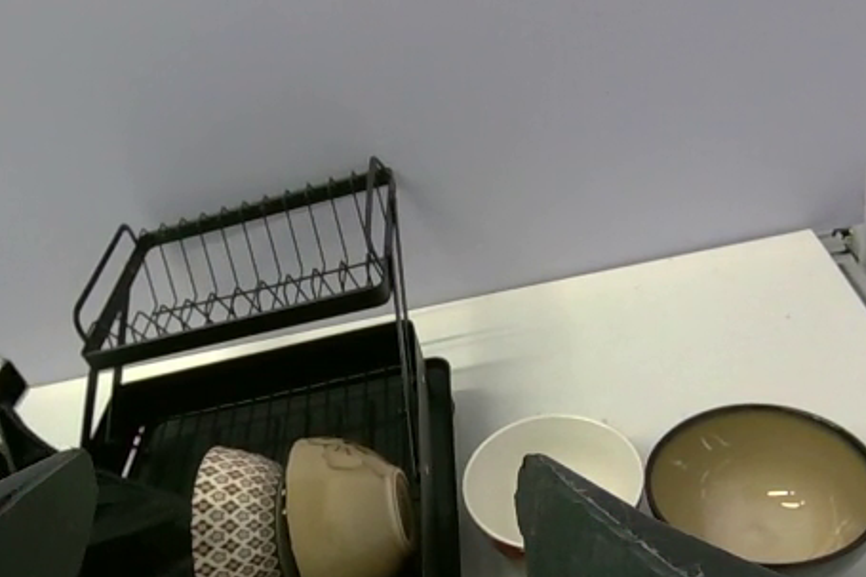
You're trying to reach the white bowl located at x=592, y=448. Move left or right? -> Easy: right.
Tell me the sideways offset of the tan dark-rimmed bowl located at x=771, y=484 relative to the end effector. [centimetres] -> I'd say 28.2 centimetres right.
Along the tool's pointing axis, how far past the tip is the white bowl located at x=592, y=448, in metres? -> 0.214 metres or so.
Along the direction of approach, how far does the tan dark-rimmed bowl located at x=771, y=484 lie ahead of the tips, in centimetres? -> Around 16.7 centimetres to go.
